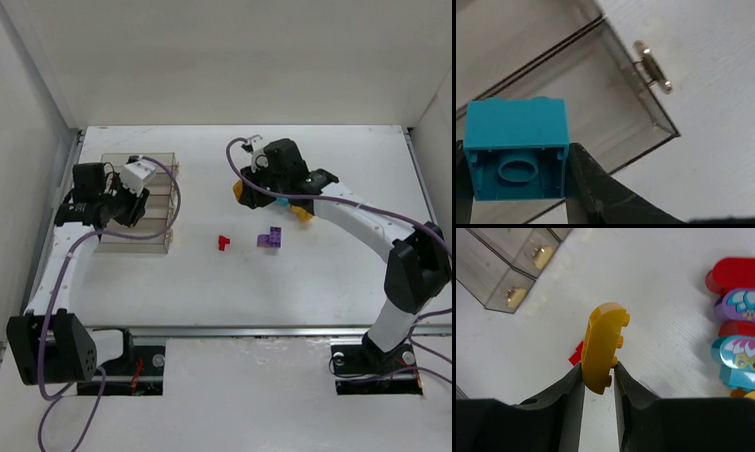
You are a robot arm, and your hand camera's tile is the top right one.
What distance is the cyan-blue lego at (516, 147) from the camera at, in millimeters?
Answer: 120 millimeters
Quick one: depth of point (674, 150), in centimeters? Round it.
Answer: 31 centimeters
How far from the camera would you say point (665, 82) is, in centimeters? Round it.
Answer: 26 centimeters
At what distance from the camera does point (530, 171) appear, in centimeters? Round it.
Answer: 13 centimeters
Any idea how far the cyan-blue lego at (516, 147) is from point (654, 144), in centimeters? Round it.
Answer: 20 centimeters
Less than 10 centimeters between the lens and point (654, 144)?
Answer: no
